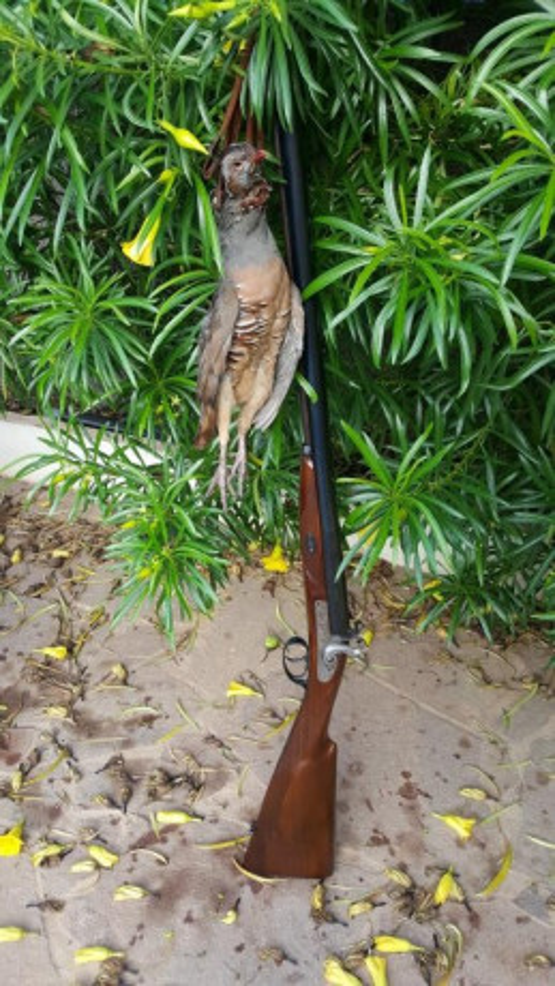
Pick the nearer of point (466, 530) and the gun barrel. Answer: the gun barrel
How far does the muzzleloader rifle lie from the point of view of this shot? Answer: 186 cm
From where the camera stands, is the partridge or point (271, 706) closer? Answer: the partridge
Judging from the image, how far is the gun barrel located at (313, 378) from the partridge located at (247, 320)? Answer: 13 cm
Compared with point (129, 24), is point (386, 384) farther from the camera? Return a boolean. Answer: true
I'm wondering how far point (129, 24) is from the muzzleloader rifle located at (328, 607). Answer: 82 cm
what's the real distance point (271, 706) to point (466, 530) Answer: 55 cm
